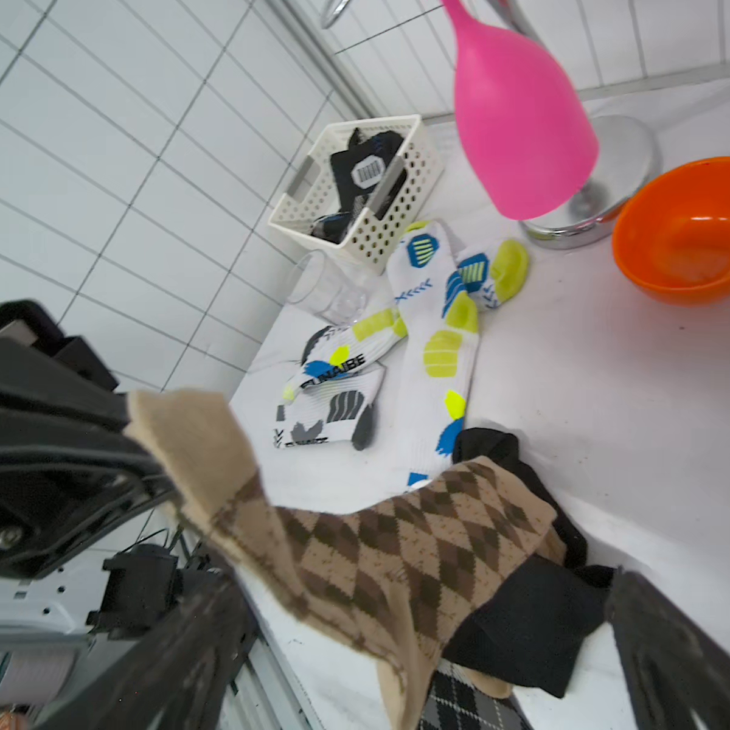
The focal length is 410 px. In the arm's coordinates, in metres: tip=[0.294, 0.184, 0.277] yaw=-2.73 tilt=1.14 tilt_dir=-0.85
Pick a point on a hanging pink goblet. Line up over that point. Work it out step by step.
Hanging pink goblet: pixel (518, 120)
Spot straight below the gripper: (630, 636)
Offset right in the image ≈ 0.035 m (measured parallel to the ground, though from here the point appears left of the landing spot)
Offset up in the image ≈ 0.248 m
Image right, in the arm's axes = (cos(yaw), sin(yaw)) = (cos(-2.73), sin(-2.73)) = (-0.916, -0.400)
Image up, in the arm's axes = (-sin(yaw), cos(yaw)) = (0.400, -0.916)
Move = offset right · image right + offset up · image up = 0.035 · (-0.916, -0.400) + 0.248 · (0.400, -0.916) = (0.067, -0.241) m
New position = tip + move = (0.294, 0.184) + (0.067, -0.241) = (0.361, -0.057) m
Distance to move = √(0.067² + (-0.241)²) = 0.250 m
Lined up before moving (within 0.02 m)? 0.250 ≥ 0.02, so no
